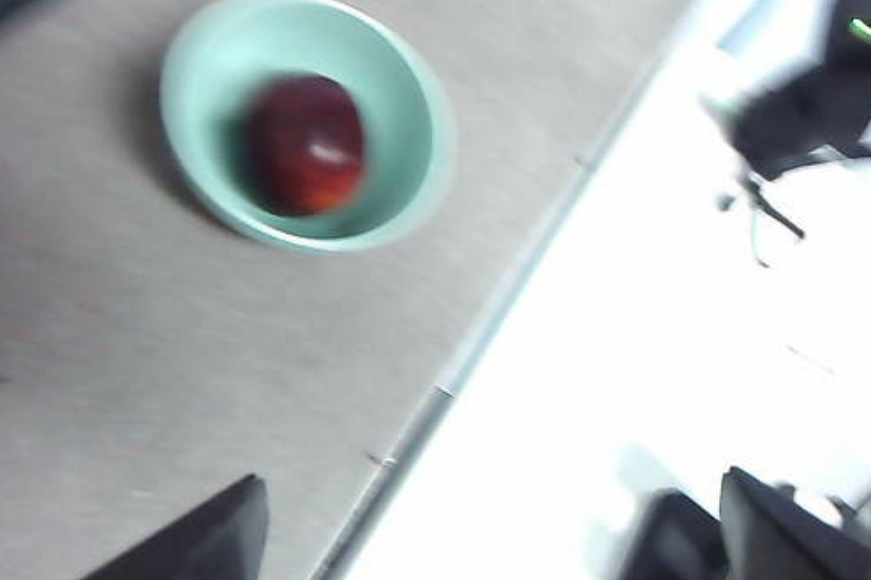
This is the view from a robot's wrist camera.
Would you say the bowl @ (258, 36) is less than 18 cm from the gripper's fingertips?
no
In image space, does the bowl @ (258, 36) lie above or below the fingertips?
above
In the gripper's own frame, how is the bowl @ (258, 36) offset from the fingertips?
left 11.0 cm / up 5.6 cm / forward 28.2 cm
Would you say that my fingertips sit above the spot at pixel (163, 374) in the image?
no
